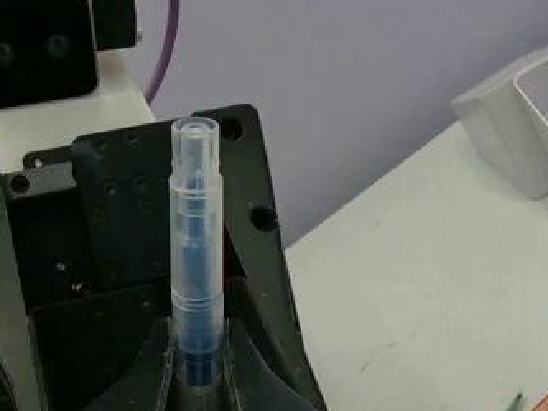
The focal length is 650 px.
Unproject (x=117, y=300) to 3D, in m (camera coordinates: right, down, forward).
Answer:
(-0.045, 0.027, 0.183)

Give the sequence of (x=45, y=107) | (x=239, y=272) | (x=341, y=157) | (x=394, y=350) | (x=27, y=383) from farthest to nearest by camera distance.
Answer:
(x=341, y=157), (x=394, y=350), (x=45, y=107), (x=239, y=272), (x=27, y=383)

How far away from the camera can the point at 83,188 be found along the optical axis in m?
0.188

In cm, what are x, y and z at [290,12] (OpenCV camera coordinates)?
(1.8, -23.1, 79.4)

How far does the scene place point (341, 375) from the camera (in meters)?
0.620

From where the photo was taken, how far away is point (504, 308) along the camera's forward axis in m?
0.580

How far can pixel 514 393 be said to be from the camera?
508 mm

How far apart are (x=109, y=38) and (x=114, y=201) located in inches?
2.44

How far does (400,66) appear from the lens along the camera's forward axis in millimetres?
864

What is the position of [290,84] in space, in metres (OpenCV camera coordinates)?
(0.019, -0.150, 0.824)

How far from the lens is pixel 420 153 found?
2.782 feet

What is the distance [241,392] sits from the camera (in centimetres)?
9.5

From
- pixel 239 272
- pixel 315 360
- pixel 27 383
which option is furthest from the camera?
pixel 315 360

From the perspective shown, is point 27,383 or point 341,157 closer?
point 27,383

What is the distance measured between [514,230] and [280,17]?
0.366 metres

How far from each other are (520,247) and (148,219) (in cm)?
51.3

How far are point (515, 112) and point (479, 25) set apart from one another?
1.031 feet

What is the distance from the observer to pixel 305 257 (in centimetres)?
81.0

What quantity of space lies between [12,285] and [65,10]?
0.085 metres

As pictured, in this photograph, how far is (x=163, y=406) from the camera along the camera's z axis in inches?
3.60

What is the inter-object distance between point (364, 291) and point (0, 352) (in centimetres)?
56.9

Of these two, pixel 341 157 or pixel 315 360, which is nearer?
pixel 315 360

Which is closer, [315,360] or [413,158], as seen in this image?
[315,360]
